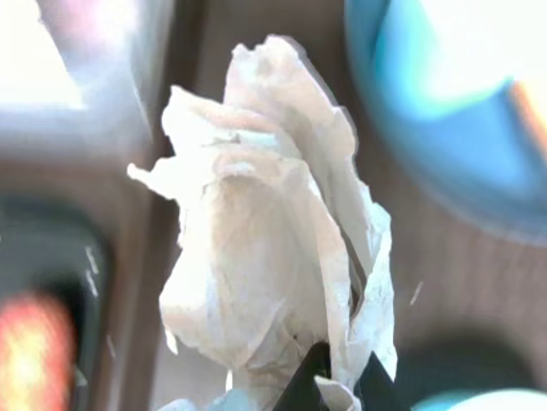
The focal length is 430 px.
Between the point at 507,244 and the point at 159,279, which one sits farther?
the point at 507,244

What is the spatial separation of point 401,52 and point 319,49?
44 mm

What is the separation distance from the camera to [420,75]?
0.653ft

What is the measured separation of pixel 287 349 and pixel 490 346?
14.5cm

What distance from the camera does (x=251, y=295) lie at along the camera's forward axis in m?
0.115

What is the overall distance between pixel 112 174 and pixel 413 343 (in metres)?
0.161

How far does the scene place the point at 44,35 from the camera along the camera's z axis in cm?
20.9

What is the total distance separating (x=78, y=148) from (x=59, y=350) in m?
0.085

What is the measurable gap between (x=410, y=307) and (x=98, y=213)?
0.493 feet

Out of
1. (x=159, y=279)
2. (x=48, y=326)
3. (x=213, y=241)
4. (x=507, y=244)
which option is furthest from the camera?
(x=507, y=244)

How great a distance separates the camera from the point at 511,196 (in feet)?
0.672

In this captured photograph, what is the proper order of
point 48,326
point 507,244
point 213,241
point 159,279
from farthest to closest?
point 507,244, point 159,279, point 48,326, point 213,241

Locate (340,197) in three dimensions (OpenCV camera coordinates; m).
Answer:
(0.017, -0.002, 0.109)

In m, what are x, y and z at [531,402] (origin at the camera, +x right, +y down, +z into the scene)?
(0.105, 0.080, 0.160)

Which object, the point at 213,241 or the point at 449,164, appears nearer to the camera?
the point at 213,241

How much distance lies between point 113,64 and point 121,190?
0.059 meters

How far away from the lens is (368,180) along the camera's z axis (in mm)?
213

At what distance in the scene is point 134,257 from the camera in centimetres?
19.2

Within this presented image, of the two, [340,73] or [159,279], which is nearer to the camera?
[159,279]

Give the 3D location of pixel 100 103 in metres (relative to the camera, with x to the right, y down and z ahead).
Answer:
(-0.076, -0.045, 0.206)

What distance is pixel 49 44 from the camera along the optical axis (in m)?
0.208

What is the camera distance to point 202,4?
8.56 inches

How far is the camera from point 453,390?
202mm
